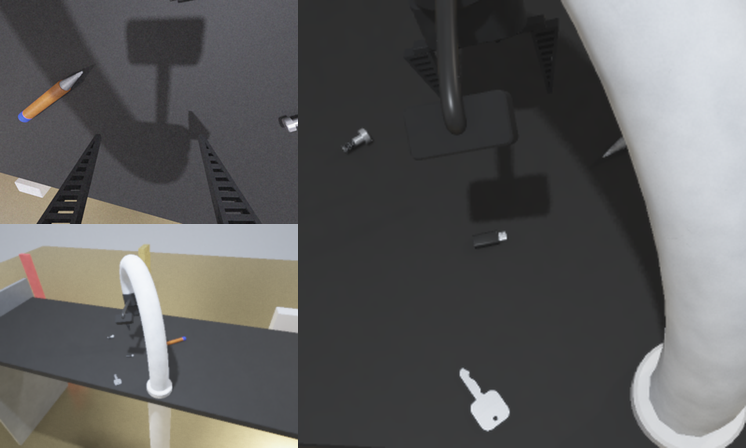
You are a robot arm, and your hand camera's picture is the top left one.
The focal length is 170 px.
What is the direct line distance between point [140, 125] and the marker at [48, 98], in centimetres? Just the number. 12.0
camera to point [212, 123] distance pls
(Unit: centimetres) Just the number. 19.9
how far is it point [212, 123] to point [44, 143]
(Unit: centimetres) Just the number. 27.4
